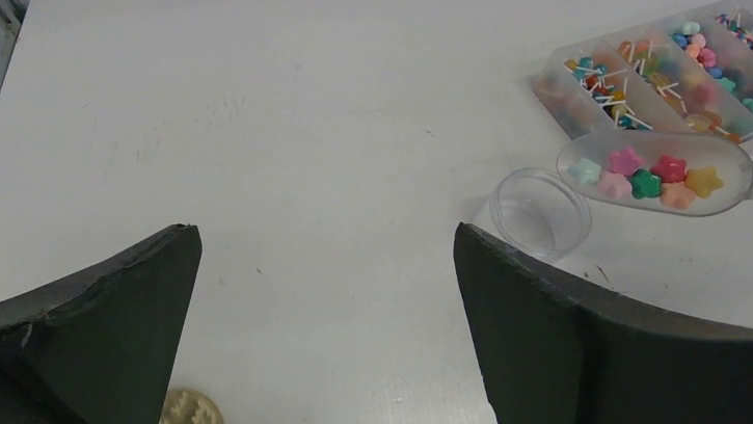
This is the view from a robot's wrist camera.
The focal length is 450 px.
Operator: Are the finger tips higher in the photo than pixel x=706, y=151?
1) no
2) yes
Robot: 1) no
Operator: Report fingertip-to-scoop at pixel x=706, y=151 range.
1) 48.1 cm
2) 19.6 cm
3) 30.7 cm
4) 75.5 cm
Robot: 3) 30.7 cm
